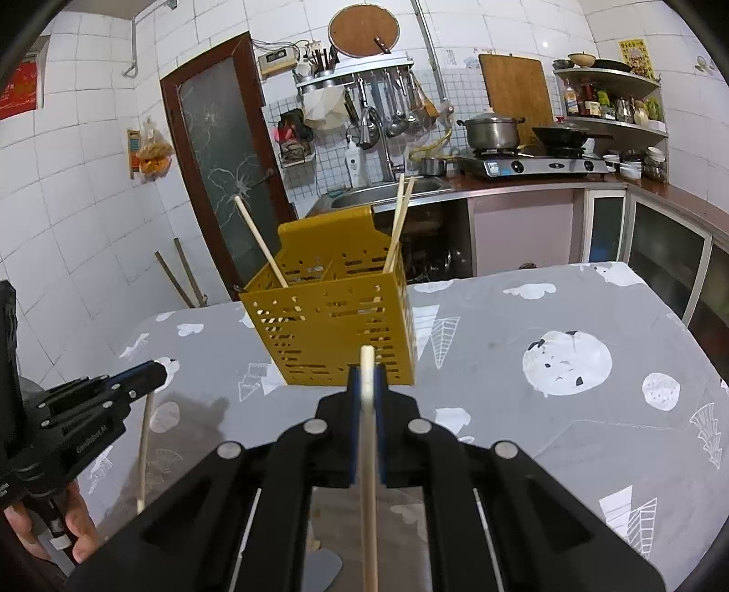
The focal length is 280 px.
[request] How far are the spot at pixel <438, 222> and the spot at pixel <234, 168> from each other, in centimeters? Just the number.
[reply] 118.6
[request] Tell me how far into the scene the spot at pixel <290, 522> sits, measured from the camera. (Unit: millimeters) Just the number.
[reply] 44
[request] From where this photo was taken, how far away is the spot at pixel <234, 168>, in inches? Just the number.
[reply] 54.2
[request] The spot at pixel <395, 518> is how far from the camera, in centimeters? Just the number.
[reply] 16.4
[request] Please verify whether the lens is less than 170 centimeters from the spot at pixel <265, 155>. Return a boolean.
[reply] True
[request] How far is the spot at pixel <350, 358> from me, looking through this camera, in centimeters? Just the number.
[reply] 27.3
